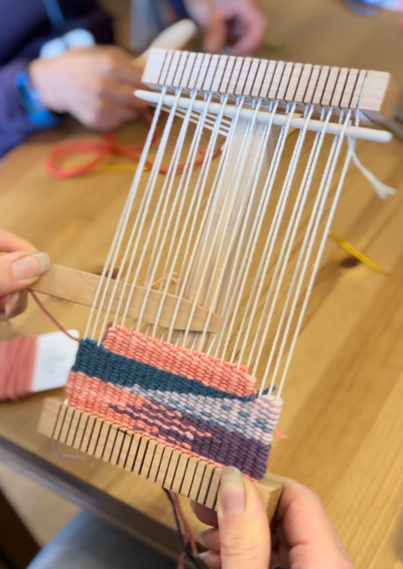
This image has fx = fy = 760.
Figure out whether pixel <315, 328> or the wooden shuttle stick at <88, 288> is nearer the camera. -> wooden shuttle stick at <88, 288>
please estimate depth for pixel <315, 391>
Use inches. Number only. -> 24.9
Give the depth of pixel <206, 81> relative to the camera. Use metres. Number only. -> 0.503
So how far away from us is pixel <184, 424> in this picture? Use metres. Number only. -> 0.476
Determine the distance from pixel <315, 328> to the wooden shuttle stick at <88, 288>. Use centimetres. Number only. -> 24.0
